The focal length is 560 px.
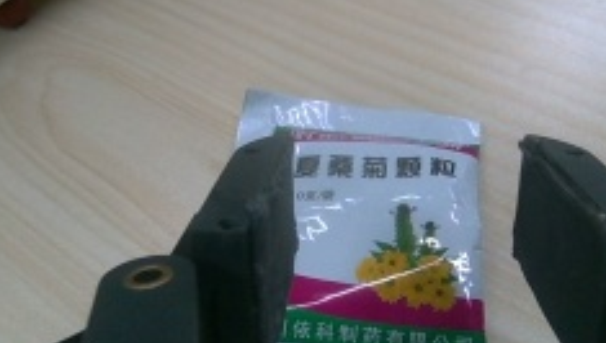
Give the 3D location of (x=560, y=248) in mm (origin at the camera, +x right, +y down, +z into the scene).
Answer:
(39, 12, 81)

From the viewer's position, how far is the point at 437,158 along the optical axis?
0.487 ft

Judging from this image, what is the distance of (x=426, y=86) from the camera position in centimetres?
17.5

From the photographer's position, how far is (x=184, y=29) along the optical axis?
0.195 meters

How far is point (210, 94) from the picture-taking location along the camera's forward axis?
0.178 metres

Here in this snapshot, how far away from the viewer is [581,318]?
0.075 m

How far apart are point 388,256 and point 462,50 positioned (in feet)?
0.283

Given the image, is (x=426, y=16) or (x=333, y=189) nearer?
(x=333, y=189)

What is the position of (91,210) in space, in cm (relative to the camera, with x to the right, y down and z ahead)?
(-5.6, 1.0, 15.6)

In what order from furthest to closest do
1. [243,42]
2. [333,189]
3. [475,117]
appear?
1. [243,42]
2. [475,117]
3. [333,189]

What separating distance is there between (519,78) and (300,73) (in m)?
0.071

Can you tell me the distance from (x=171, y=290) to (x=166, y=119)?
0.112 metres

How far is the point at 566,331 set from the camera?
0.080 metres

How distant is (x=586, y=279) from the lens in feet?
0.241

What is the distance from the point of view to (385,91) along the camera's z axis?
0.175 m

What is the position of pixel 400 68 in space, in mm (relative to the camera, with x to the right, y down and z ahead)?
(32, -34, 180)

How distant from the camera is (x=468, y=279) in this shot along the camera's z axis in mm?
129

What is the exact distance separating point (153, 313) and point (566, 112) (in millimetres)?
146

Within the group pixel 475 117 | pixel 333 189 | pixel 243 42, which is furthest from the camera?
pixel 243 42

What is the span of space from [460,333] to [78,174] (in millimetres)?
111

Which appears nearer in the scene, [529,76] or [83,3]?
[529,76]

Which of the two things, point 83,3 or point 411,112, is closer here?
point 411,112
